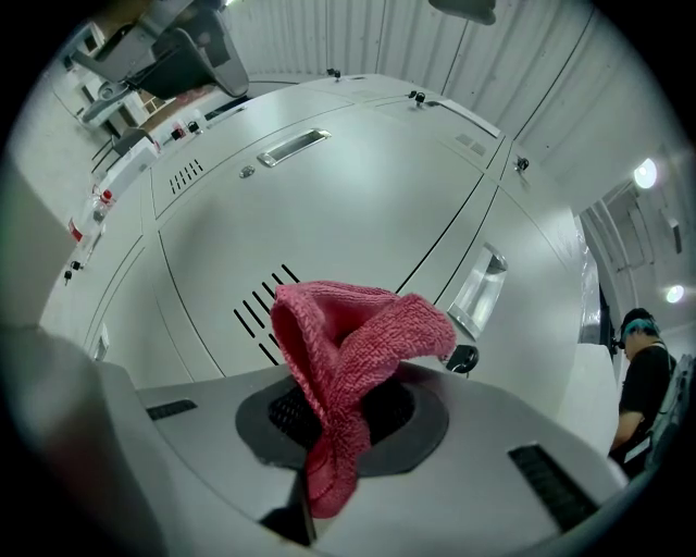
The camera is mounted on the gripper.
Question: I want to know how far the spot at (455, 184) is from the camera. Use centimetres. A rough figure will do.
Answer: It's 18 centimetres away.

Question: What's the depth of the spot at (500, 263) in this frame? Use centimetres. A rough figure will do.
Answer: It's about 15 centimetres away.

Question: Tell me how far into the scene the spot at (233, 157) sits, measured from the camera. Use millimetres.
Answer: Looks like 183 millimetres.

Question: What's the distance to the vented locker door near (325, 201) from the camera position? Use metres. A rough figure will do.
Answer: The vented locker door near (325, 201) sits about 0.16 metres away.

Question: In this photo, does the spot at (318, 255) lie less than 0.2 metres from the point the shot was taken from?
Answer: yes

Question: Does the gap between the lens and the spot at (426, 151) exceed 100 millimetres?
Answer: yes

